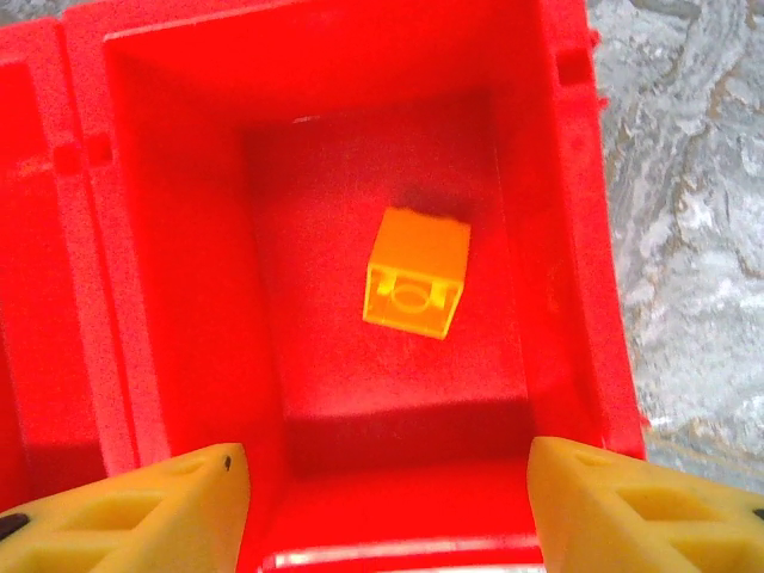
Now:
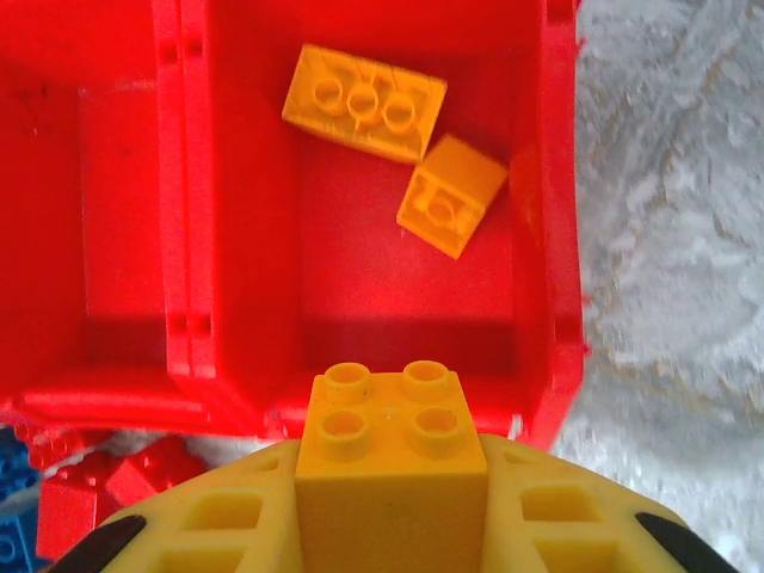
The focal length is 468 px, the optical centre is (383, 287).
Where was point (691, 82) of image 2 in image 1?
[695, 106]
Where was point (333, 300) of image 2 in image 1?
[318, 396]
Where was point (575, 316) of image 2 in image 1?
[635, 446]
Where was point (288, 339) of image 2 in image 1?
[272, 459]
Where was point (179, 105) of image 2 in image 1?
[91, 228]
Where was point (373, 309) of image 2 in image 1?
[365, 401]
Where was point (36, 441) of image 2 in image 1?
out of view
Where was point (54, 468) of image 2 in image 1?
out of view
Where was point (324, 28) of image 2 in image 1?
[266, 88]
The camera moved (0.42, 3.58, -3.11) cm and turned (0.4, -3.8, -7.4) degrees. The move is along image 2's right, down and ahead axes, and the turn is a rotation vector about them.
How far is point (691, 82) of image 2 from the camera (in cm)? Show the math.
In image 1: (695, 106)
Lens distortion: small
With the camera's turn undone = (695, 106) rotated by (-0.4, 3.8, 7.4) degrees = (763, 146)
Shift in x = 763 - 691 = 72 px
Pixels from centre = 763 - 383 = 380 px
Depth = (focal length * move right - pixels from centre * move ahead) / shift = (468 * 0.42 - 380 * (-3.11)) / 72 = (196.56 - (-1181.8)) / 72 = 1378.36 / 72 = 19.1 cm
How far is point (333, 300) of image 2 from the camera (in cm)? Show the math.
In image 1: (318, 396)
Lens distortion: small
With the camera's turn undone = (318, 396) rotated by (-0.4, 3.8, 7.4) degrees = (336, 391)
Shift in y = 391 - 300 = 91 px
Pixels from centre = 391 - 287 = 104 px
Depth = (focal length * move down - pixels from centre * move ahead) / shift = (468 * 3.58 - 104 * (-3.11)) / 91 = (1675.44 - (-323.44)) / 91 = 1998.88 / 91 = 22.0 cm
